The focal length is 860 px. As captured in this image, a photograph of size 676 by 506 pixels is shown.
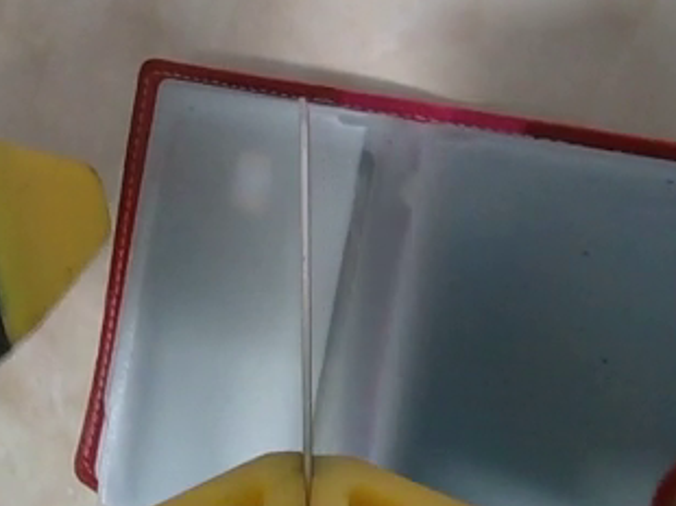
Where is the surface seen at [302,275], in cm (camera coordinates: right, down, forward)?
(-0.7, 0.4, 16.1)

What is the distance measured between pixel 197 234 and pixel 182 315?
0.058 ft

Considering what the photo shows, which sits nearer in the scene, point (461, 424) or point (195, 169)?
point (461, 424)

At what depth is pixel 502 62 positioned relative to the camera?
147mm

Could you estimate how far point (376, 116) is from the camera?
0.154 metres

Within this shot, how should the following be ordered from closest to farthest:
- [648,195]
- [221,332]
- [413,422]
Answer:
1. [648,195]
2. [413,422]
3. [221,332]

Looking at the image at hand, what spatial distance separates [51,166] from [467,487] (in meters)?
0.088

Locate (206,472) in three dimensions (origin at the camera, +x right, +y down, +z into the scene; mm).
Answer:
(-27, 44, 178)

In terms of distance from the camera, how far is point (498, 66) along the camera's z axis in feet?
0.483

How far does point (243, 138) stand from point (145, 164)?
1.38 inches

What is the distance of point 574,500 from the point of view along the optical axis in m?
0.127

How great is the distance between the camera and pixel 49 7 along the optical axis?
0.781 ft

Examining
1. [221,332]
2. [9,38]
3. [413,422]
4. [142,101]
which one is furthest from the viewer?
[9,38]

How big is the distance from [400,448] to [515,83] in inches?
2.53

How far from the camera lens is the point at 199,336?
17.9 cm

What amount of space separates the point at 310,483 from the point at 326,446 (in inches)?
2.93

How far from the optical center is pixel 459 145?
141mm

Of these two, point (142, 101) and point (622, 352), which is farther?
point (142, 101)

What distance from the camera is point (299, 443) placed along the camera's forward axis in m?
0.162

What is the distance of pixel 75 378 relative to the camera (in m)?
0.227

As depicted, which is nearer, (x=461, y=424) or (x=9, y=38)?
(x=461, y=424)

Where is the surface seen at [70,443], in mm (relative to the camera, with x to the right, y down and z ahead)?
(-70, 50, 227)
